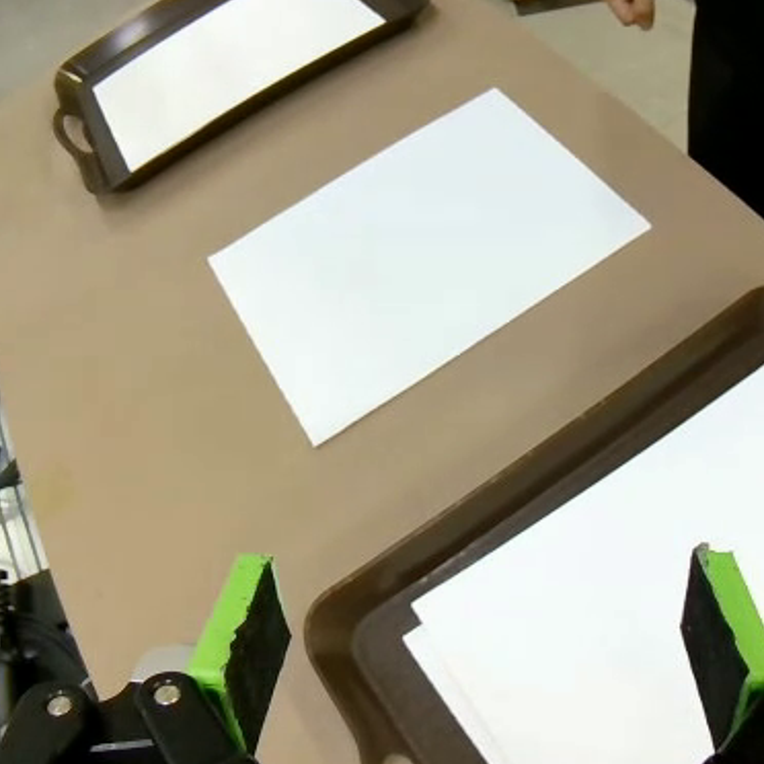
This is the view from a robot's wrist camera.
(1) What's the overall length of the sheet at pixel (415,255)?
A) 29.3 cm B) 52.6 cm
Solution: A) 29.3 cm
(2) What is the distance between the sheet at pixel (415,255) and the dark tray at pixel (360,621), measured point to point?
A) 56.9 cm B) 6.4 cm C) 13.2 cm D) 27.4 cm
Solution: D) 27.4 cm
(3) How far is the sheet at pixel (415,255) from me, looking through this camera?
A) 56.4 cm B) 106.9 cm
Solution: A) 56.4 cm
